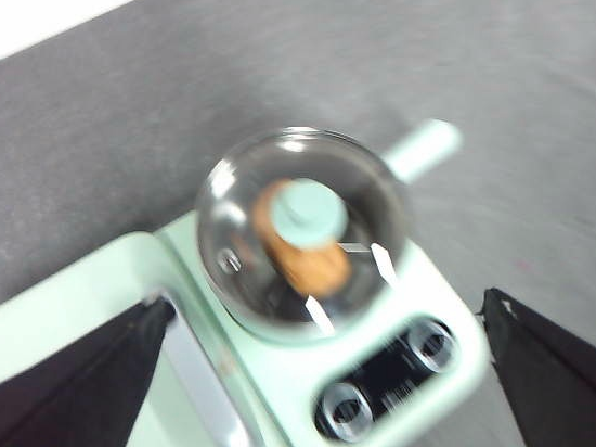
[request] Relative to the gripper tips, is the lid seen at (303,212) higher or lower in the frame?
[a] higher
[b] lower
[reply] a
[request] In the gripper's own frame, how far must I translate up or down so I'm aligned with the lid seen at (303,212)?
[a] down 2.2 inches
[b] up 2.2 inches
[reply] a
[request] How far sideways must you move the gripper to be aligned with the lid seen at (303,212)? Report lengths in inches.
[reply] left 0.6 inches
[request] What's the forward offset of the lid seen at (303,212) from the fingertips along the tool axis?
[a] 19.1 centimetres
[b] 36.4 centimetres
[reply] a
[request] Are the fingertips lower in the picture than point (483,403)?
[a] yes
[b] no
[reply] b
